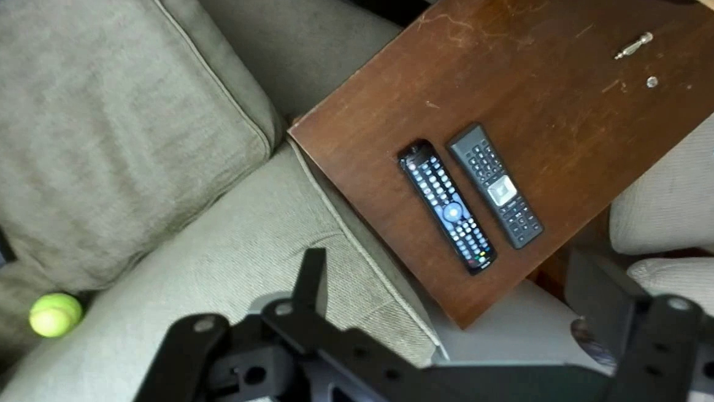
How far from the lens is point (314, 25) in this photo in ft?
3.246

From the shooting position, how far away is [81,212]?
0.664 metres

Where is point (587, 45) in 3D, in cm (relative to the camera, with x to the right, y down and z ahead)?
(30.6, -20.7, 59.5)

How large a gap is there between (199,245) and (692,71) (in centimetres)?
72.6

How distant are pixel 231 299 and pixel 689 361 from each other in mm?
484

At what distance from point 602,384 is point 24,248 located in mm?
767

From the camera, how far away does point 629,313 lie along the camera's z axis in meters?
0.123

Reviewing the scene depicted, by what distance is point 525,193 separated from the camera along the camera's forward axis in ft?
2.077

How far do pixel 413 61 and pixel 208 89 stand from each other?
30.6 cm

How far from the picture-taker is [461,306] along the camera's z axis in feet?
2.167

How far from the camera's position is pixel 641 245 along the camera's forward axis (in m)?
0.888

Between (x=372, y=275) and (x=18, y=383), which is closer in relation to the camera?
(x=372, y=275)

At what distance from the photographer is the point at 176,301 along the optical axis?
1.789 feet

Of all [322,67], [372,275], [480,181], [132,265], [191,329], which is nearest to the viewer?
[191,329]

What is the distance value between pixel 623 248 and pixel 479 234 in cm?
46.9

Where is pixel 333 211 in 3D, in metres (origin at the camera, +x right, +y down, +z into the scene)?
(-0.028, 0.013, 0.559)

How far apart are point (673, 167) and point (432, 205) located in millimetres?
545

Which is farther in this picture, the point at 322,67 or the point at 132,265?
the point at 322,67

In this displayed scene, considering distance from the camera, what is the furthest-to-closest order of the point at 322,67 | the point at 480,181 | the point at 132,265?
1. the point at 322,67
2. the point at 132,265
3. the point at 480,181

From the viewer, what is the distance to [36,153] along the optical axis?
2.092 ft

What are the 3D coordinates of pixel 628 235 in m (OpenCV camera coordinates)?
(0.531, 0.067, 0.872)

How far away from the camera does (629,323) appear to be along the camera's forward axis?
0.123 meters
